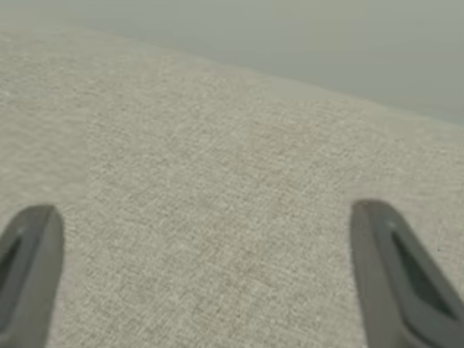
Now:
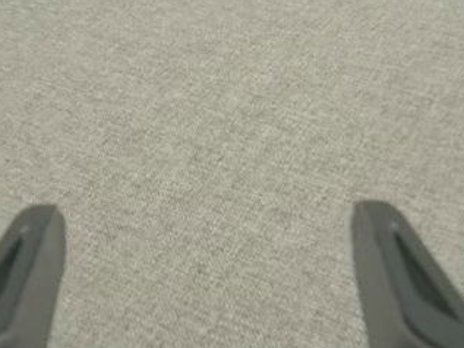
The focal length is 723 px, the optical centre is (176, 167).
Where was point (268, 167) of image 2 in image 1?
[257, 321]
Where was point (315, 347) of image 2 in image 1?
out of view
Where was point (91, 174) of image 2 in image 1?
[111, 318]
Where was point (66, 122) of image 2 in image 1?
[88, 266]
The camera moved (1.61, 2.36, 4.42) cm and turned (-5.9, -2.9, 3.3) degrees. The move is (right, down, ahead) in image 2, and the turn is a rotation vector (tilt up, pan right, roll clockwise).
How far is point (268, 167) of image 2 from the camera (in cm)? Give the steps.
Match in image 1: (257, 321)
Lens distortion: small
Without the rotation = (257, 321) rotated by (5.9, 2.9, -3.3) degrees = (299, 240)
Parallax in y = 240 - 167 = 73 px
Pixels from centre = 240 - 167 = 73 px
Depth = (focal length * move down - pixels from centre * move ahead) / parallax = (723 * 2.36 - 73 * 4.42) / 73 = (1706.28 - 322.66) / 73 = 1383.62 / 73 = 19.0 cm
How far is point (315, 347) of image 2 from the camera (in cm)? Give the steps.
Match in image 1: out of view, so can't triangulate
Estimated depth: about 14.7 cm
